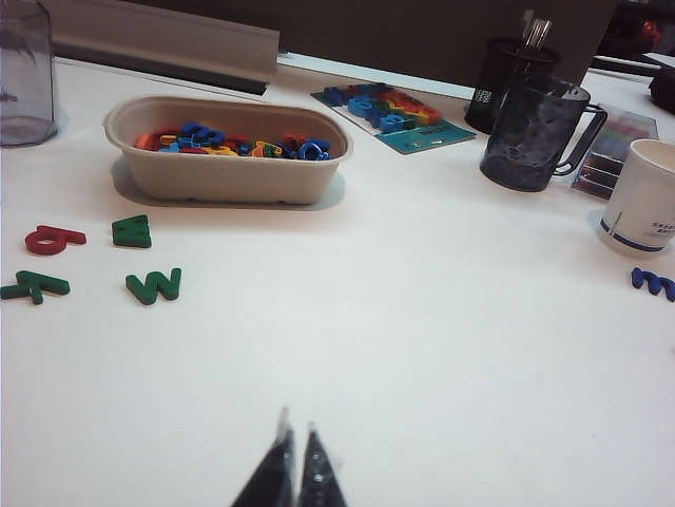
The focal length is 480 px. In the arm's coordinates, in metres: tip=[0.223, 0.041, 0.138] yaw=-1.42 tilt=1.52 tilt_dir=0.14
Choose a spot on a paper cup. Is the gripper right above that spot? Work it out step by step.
Paper cup: at (638, 221)
Going straight down, the gripper lands: below the image
Offset right in the image ≈ 0.266 m
Offset up in the image ≈ 0.294 m
Image right, in the arm's axes = (cos(yaw), sin(yaw)) = (cos(-1.42), sin(-1.42)) = (0.150, -0.989)
Image up, in the arm's axes = (-sin(yaw), cos(yaw)) = (0.989, 0.150)
Move = offset right × image right + offset up × image up = 0.266 × (0.150, -0.989) + 0.294 × (0.989, 0.150) = (0.331, -0.219) m
New position = tip + move = (0.223, 0.041) + (0.331, -0.219) = (0.554, -0.178) m
Distance to move = √(0.331² + (-0.219)²) = 0.397 m
Lined up (within 0.02 m)? 0.397 ≥ 0.02, so no
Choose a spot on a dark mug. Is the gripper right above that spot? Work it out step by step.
Dark mug: at (544, 106)
Going straight down, the gripper lands: below the image
Offset right in the image ≈ 0.192 m
Offset up in the image ≈ 0.387 m
Image right, in the arm's axes = (cos(yaw), sin(yaw)) = (cos(-1.42), sin(-1.42)) = (0.150, -0.989)
Image up, in the arm's axes = (-sin(yaw), cos(yaw)) = (0.989, 0.150)
Move = offset right × image right + offset up × image up = 0.192 × (0.150, -0.989) + 0.387 × (0.989, 0.150) = (0.412, -0.132) m
New position = tip + move = (0.223, 0.041) + (0.412, -0.132) = (0.635, -0.091) m
Distance to move = √(0.412² + (-0.132)²) = 0.433 m
Lined up (within 0.02 m)? 0.433 ≥ 0.02, so no
